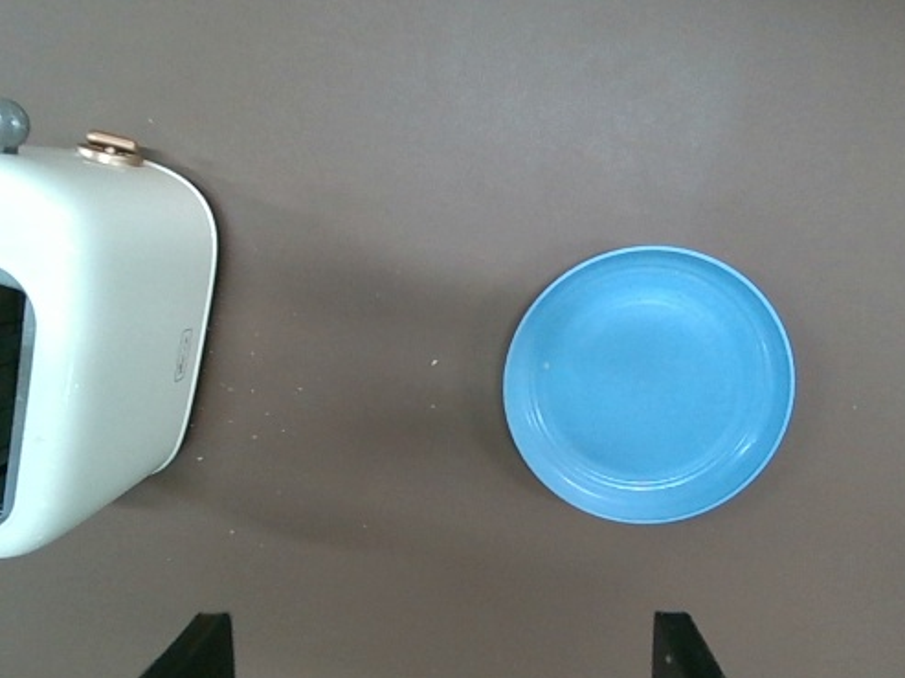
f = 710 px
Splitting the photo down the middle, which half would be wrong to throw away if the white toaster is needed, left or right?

left

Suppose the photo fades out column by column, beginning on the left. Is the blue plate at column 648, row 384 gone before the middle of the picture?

no

